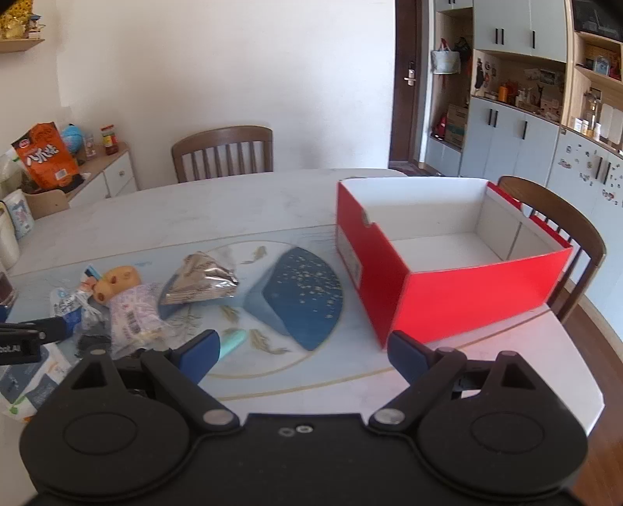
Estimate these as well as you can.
Q1. Report the depth value at the point at x=194, y=361. In centimeters, please. Digits only.
A1. 10.2

Q2. Report the depth value at the point at x=347, y=345. In centimeters, please. Digits only.
A2. 30.0

Q3. Report the depth value at the point at x=61, y=301. In centimeters, please. Digits only.
A3. 32.3

Q4. Report the depth value at the point at x=294, y=376. In centimeters, please. Digits only.
A4. 27.0

Q5. Report the depth value at the point at x=84, y=155. In centimeters, please. Digits only.
A5. 100.2

